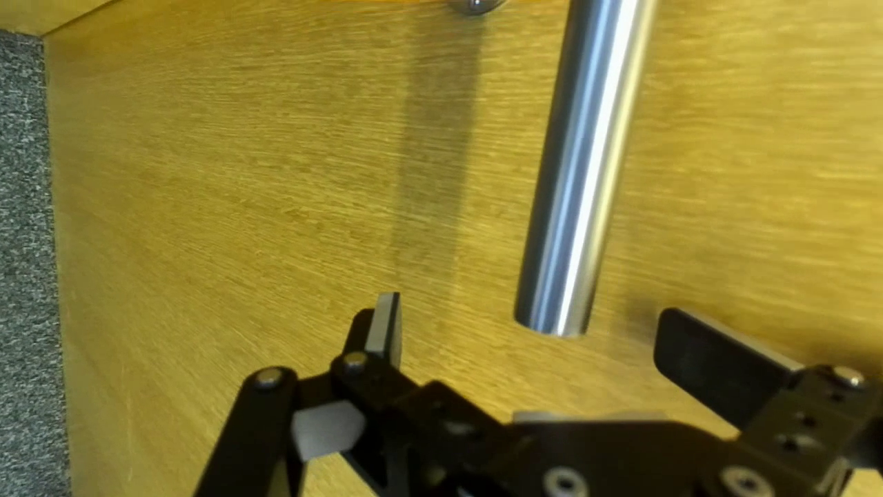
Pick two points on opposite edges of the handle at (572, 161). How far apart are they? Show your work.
Real size ≈ 1.7 cm
Edges: (542, 155), (617, 171)
Apparent size = √((617 − 542)² + (171 − 155)²) = 77 px
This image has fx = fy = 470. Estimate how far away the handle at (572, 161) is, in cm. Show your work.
Distance = focal length × real size ÷ apparent size = 470 × 1.7 ÷ 77 = 10.4 cm
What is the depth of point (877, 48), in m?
0.112
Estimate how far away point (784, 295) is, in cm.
12.8
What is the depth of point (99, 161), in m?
0.598
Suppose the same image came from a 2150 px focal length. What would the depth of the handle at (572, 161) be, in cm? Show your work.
Distance = focal length × real size ÷ apparent size = 2150 × 1.7 ÷ 77 = 47.5 cm
